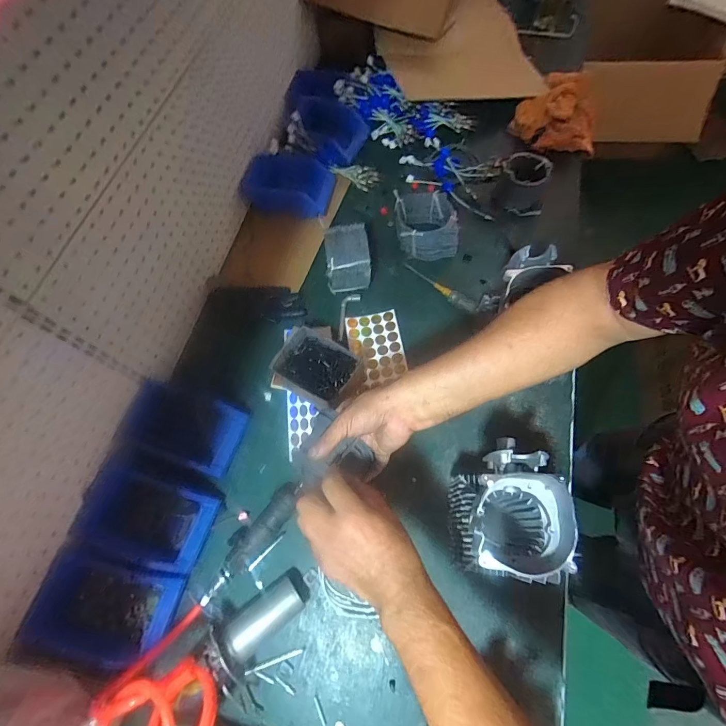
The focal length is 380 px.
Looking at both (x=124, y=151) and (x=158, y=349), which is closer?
(x=124, y=151)

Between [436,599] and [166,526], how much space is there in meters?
0.46

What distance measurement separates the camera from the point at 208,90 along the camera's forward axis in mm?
662

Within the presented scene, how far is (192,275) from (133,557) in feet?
1.62

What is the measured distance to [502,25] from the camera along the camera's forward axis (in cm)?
107.3

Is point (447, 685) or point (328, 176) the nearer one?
point (447, 685)

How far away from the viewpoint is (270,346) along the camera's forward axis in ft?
2.45

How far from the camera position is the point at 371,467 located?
49.2 cm

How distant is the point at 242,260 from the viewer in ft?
2.77

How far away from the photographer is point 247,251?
0.86 meters

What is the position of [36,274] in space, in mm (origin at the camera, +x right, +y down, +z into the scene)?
(-392, -106, 451)

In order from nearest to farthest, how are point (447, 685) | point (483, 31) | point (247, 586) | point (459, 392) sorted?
1. point (447, 685)
2. point (459, 392)
3. point (247, 586)
4. point (483, 31)

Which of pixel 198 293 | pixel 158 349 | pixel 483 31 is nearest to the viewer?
pixel 158 349

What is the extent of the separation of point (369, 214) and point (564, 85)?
1.944 ft

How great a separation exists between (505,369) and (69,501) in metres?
0.65

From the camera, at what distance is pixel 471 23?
1068mm

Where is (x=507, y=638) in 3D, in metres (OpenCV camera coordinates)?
(0.212, 0.405, 0.551)

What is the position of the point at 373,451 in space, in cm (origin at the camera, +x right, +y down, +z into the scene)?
(1.3, 11.5, 48.9)

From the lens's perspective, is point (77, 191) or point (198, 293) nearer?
point (77, 191)

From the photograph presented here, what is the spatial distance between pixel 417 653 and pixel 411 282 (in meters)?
0.64

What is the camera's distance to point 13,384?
0.45m

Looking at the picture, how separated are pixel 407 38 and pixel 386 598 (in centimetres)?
121.5

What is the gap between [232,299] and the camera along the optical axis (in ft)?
2.41
